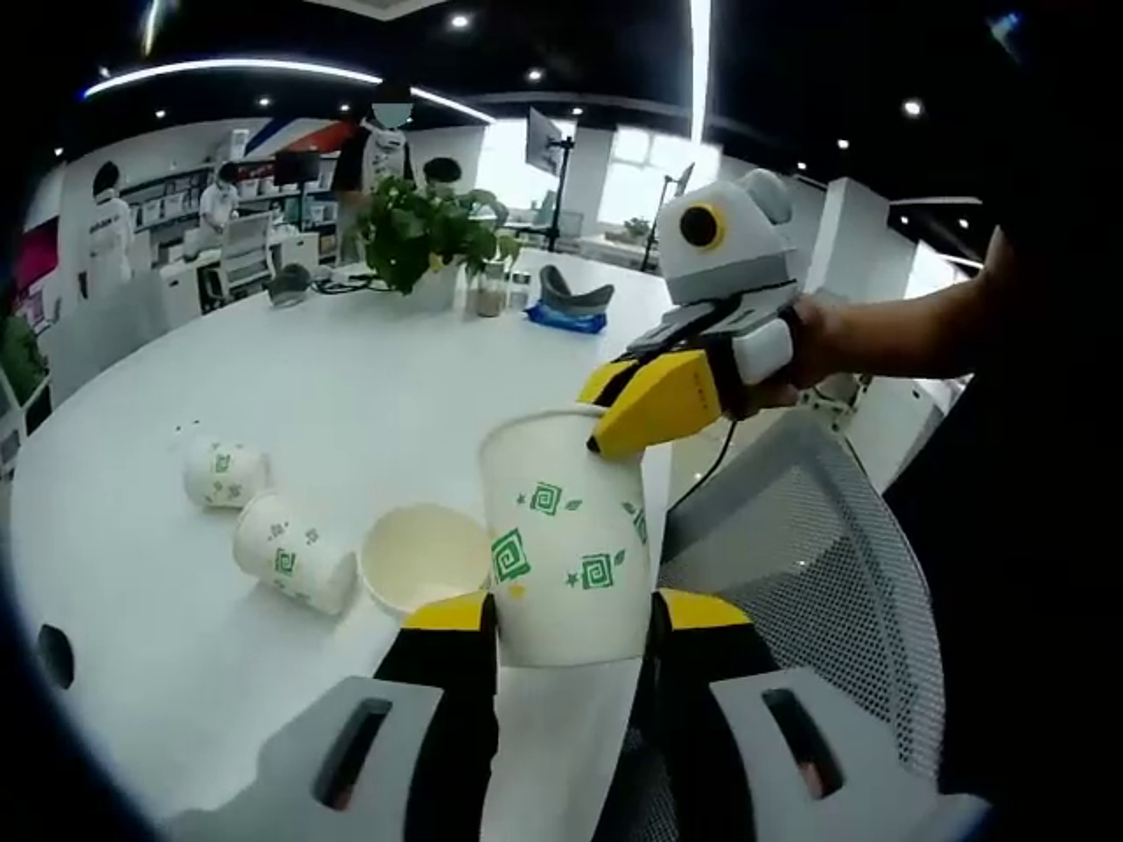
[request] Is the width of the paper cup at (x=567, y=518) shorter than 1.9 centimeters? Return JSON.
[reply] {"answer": false}
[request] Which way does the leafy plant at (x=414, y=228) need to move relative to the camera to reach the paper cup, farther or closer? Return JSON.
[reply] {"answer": "closer"}
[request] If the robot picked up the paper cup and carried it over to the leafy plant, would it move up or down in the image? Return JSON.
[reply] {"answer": "up"}
